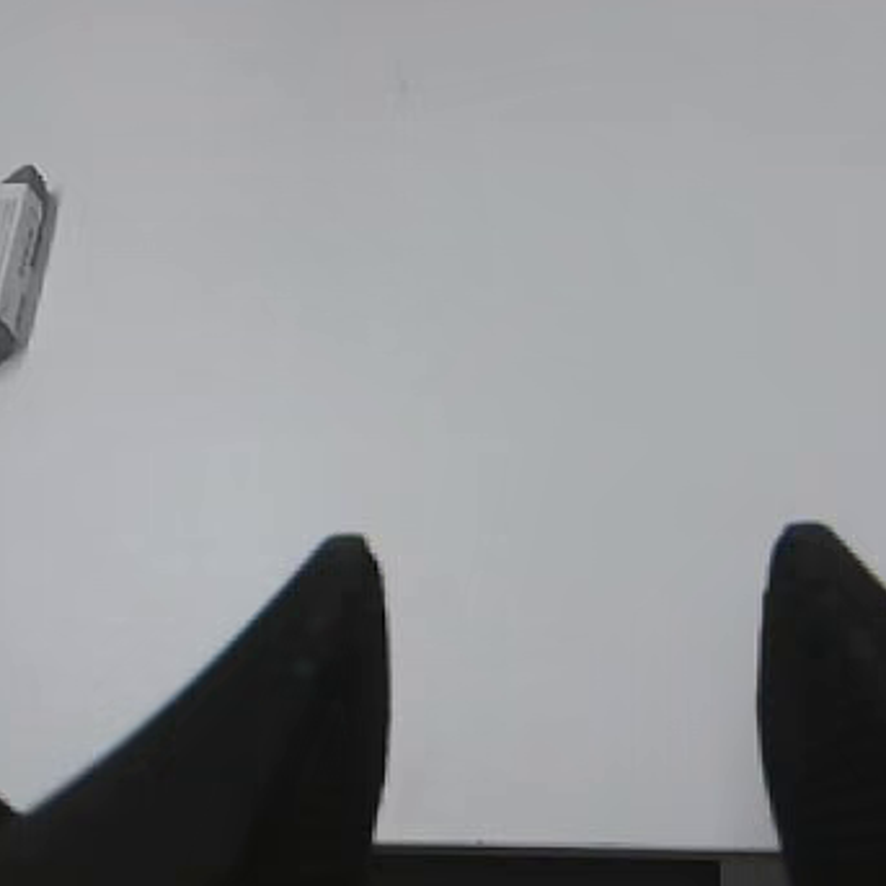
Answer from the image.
The fingertips would come level with the eraser at 1,300 after a forward move of two hundred thirty-five millimetres.
The side offset from the fingertips to the eraser at 1,300 works out to one hundred fifty-seven millimetres to the left.
